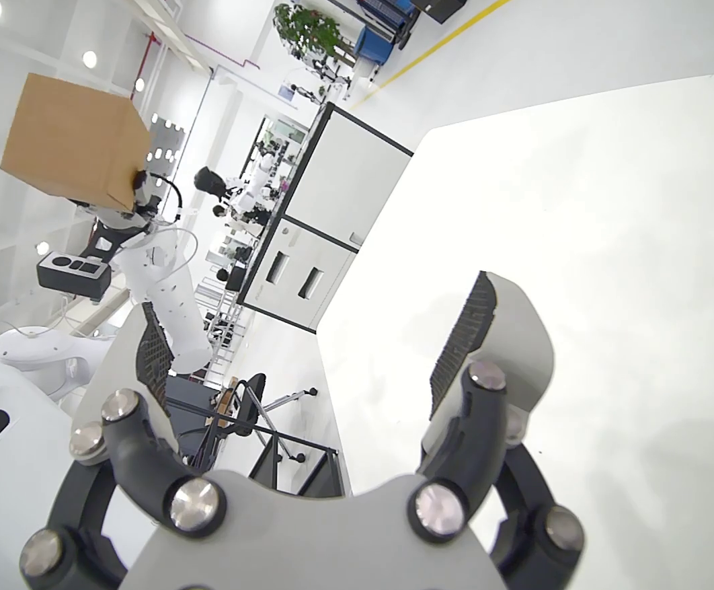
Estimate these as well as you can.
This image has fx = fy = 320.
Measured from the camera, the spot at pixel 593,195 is 0.32 metres away.
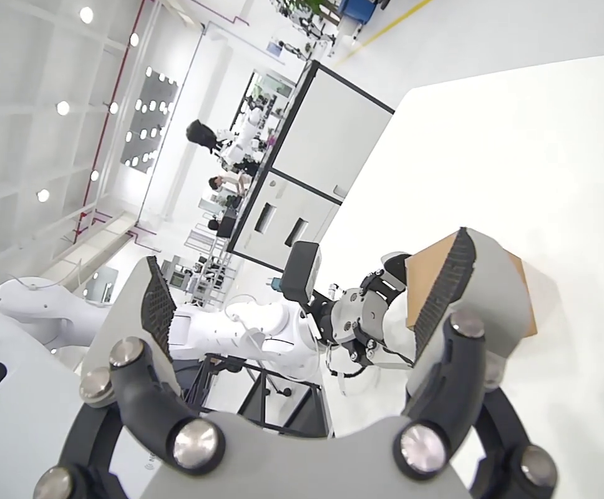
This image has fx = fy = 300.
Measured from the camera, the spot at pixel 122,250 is 5.83 metres away.
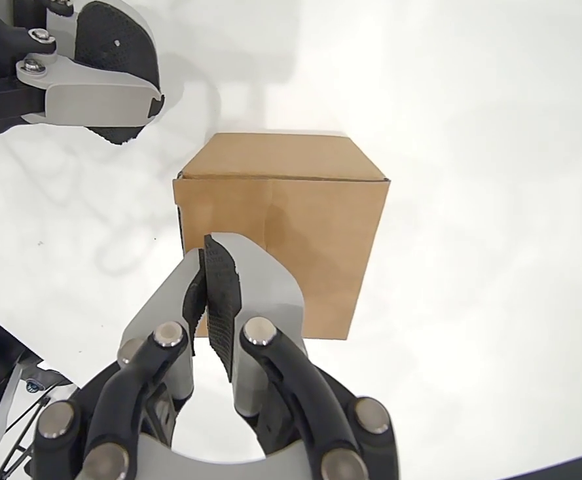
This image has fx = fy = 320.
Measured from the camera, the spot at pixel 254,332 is 0.08 metres away.
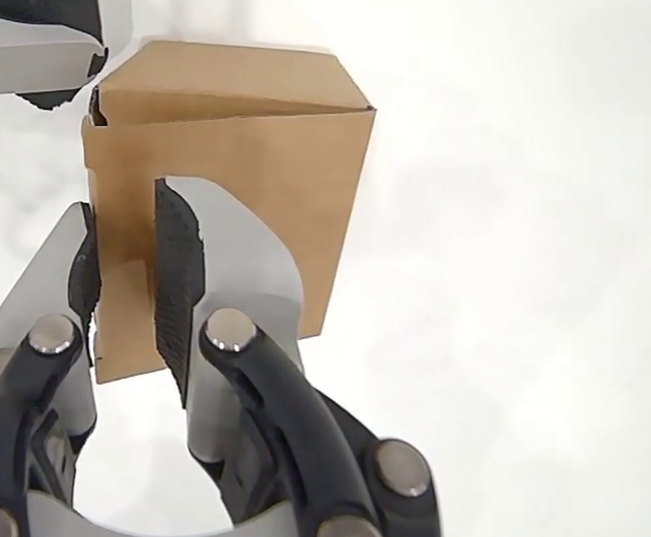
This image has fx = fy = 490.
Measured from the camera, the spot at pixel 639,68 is 0.22 metres away.
